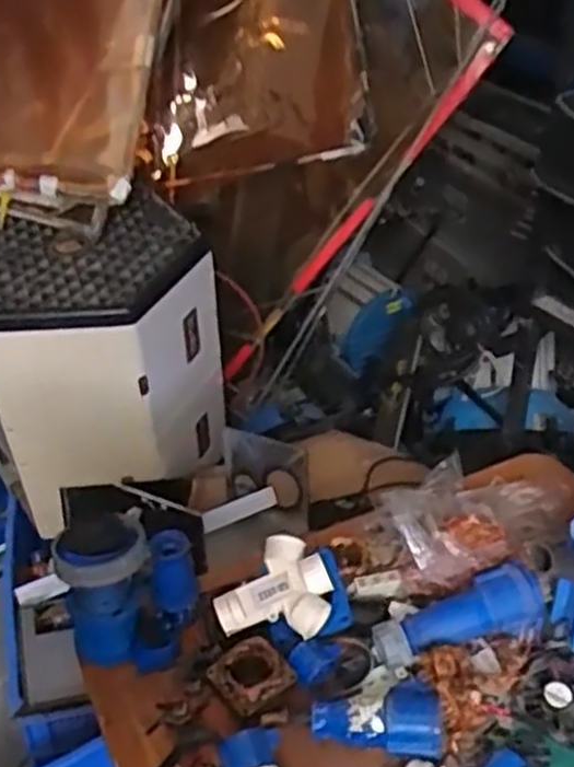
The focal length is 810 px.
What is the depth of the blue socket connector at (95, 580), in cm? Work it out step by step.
Edge pixels: (90, 515), (127, 662)
True size ≈ 18.9 cm
Apparent size = √((127 − 90)² + (662 − 515)²) = 152 px
Distance from the camera = focal length × true size ÷ apparent size = 810 × 18.9 ÷ 152 = 100.7 cm
